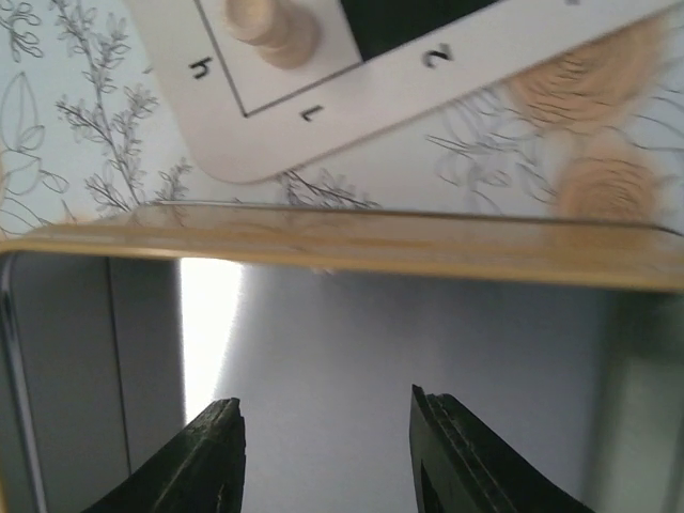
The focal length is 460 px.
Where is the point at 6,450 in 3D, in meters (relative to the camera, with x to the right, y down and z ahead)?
(-0.081, 0.047, 0.106)

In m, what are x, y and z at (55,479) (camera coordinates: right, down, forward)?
(-0.076, 0.059, 0.117)

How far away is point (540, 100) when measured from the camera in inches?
4.87

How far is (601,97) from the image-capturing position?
12.1cm

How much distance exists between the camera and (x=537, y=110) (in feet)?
0.408

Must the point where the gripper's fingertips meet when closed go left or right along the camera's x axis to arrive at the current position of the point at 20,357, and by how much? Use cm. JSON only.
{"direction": "left", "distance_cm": 7.5}

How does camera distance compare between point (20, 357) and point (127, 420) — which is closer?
point (20, 357)

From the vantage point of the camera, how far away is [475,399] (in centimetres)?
14.5

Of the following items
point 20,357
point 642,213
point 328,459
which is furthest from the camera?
point 328,459

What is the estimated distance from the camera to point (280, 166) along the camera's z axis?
137 mm

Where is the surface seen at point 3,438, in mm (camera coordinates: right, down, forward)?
(-81, 43, 105)

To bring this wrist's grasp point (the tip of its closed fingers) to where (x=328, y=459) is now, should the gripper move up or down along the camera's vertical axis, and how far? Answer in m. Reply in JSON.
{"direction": "down", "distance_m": 0.036}

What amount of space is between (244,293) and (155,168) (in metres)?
0.049

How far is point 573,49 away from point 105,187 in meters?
0.145

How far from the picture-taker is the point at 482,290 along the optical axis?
137 millimetres

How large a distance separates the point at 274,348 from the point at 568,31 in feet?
0.406

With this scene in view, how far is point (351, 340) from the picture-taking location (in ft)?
0.482

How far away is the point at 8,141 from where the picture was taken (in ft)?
0.495

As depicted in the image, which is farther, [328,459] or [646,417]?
[328,459]

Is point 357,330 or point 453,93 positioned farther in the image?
point 357,330

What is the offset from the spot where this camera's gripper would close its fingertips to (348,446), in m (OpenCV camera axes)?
(0.004, 0.030, 0.061)

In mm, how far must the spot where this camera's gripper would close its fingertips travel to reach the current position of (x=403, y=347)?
54

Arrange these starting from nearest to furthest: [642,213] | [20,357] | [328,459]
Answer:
[20,357], [642,213], [328,459]

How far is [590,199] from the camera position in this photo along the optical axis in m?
0.128

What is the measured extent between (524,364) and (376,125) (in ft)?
0.275

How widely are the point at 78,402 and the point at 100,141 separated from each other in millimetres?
81

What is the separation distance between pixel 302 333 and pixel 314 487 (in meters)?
0.059
